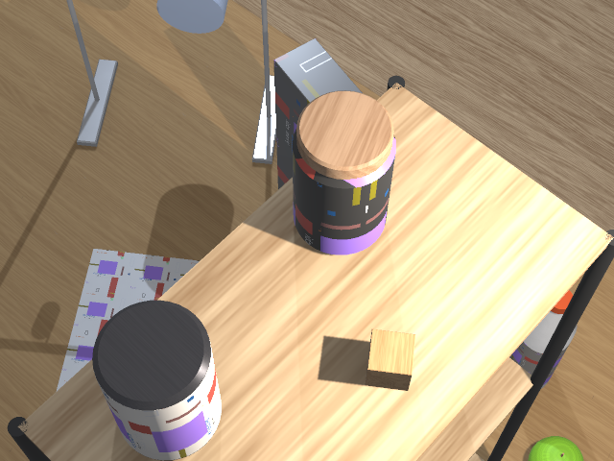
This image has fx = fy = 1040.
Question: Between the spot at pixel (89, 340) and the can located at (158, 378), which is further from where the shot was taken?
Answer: The spot at pixel (89, 340).

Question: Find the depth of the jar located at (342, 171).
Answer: 70 centimeters.

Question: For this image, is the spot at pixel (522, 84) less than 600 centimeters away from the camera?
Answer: Yes.

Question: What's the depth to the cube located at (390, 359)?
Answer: 73 centimeters.

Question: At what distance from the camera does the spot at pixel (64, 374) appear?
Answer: 141 centimeters.

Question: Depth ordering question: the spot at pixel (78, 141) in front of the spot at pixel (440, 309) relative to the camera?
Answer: No.

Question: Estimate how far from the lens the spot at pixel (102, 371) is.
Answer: 64 centimeters.

